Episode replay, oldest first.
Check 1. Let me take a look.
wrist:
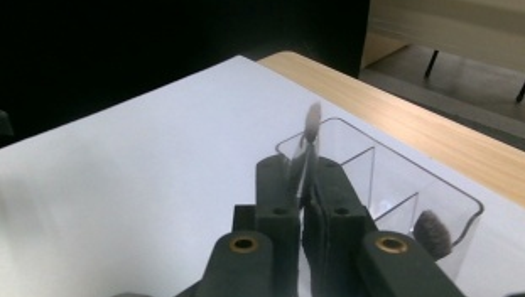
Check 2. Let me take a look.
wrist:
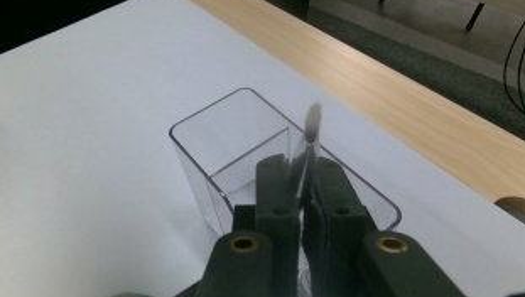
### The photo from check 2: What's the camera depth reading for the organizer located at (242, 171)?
21.6 centimeters.

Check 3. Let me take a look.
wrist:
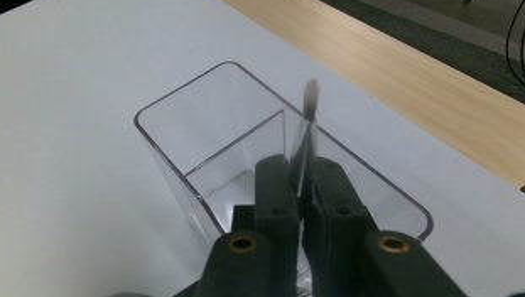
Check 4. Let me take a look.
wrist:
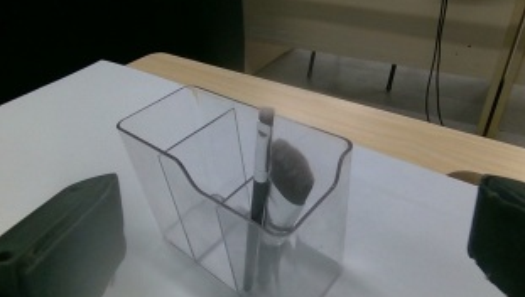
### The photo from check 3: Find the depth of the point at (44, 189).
27.6 centimeters.

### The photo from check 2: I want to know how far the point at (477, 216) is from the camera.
27.7 centimeters.

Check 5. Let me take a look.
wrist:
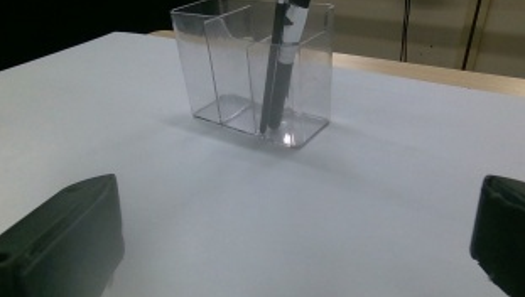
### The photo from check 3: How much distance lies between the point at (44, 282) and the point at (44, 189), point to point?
7.5 centimeters.

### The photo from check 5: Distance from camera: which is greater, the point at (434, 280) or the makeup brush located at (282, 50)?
The makeup brush located at (282, 50).

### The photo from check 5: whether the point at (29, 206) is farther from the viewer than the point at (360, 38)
No.

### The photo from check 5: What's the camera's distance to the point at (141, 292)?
19.5 centimeters.

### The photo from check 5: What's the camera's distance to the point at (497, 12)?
123.1 centimeters.

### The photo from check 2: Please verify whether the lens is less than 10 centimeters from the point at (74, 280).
No.

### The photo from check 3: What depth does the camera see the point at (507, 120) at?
31.1 centimeters.

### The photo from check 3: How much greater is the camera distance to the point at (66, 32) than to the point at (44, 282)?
16.7 centimeters.

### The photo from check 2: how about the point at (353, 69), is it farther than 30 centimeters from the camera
Yes.

